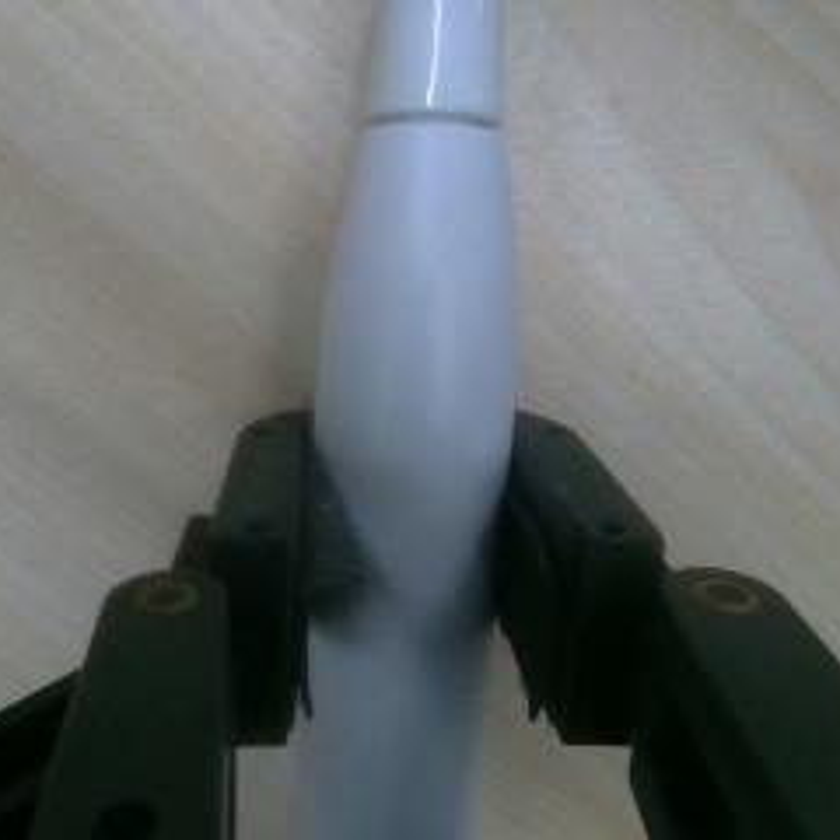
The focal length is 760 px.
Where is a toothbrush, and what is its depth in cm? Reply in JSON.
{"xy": [414, 404], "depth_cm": 8.3}
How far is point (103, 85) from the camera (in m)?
0.105
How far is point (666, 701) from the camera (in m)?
0.068
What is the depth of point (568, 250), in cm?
11.1
